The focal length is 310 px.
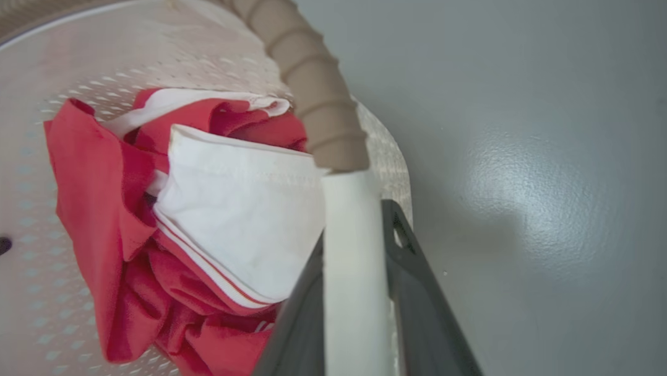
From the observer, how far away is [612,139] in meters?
0.14

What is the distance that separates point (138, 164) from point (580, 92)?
0.23m

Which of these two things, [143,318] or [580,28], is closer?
[580,28]

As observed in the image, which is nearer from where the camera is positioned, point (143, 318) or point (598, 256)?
point (598, 256)

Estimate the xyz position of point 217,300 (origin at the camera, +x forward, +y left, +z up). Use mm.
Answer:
(170, 63, -62)

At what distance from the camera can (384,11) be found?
19.3 cm

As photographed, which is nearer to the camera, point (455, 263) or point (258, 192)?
point (258, 192)

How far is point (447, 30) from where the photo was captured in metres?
0.18

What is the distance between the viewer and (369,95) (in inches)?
7.66

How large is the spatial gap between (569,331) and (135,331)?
24.9 centimetres

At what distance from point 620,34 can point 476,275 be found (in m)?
0.15

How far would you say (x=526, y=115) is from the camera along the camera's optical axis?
0.16 m

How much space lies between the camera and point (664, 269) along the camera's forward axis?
139 mm

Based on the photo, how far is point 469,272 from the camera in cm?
17.9

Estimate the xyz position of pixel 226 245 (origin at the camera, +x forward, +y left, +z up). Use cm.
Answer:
(15.9, 5.4, -3.0)

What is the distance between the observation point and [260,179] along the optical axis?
15.0 centimetres

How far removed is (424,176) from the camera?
0.18m

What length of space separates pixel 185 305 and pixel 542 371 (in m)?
0.21

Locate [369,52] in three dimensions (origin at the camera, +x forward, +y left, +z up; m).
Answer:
(0.195, -0.024, 0.088)

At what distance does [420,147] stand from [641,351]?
6.43 inches

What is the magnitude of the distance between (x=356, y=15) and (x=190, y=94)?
0.386ft
